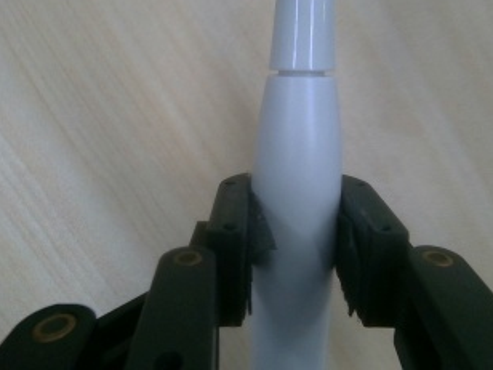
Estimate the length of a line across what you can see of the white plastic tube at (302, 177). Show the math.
Actual size ≈ 2.3 cm
Endpoints: (252, 177), (340, 177)
Size in the image = 340 − 252 = 88 px
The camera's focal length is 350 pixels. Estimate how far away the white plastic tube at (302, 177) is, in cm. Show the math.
Depth = focal length × actual size ÷ size in the image = 350 × 2.3 ÷ 88 = 9.1 cm
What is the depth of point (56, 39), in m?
0.135
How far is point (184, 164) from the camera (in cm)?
14.3
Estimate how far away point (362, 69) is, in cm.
14.5
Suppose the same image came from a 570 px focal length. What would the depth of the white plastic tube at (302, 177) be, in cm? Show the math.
Depth = focal length × actual size ÷ size in the image = 570 × 2.3 ÷ 88 = 14.9 cm
